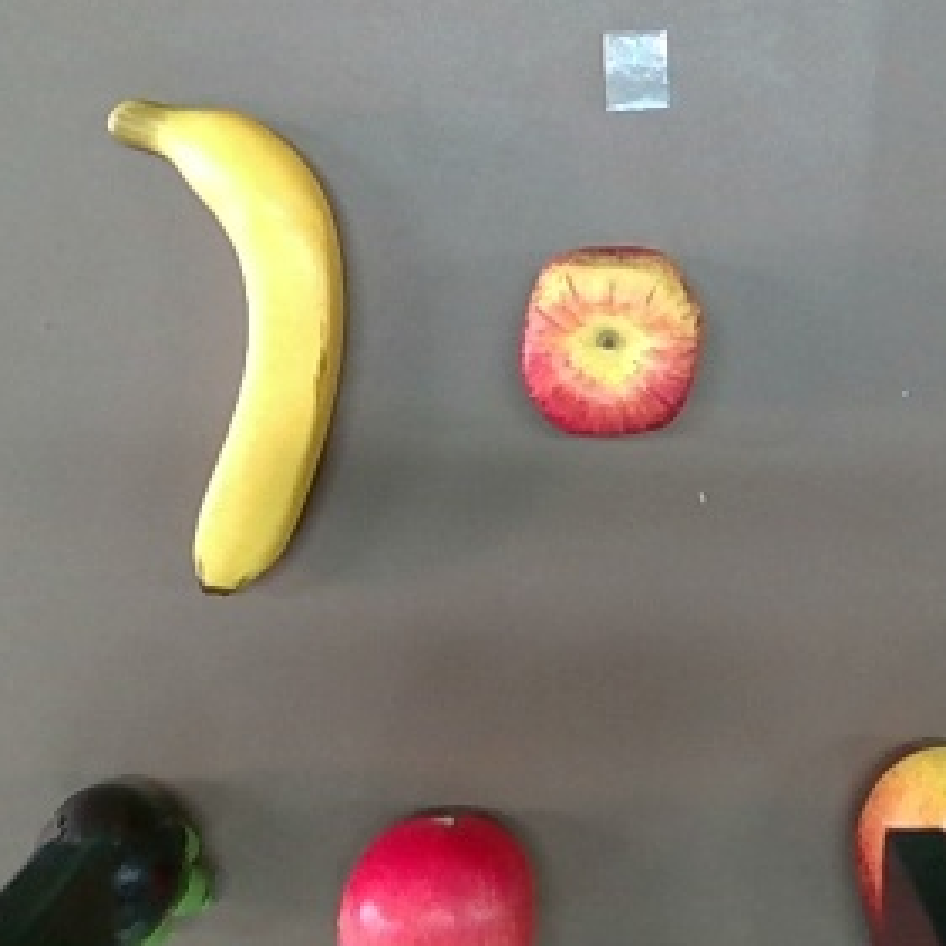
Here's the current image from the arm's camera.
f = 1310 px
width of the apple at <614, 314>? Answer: ~0.060 m
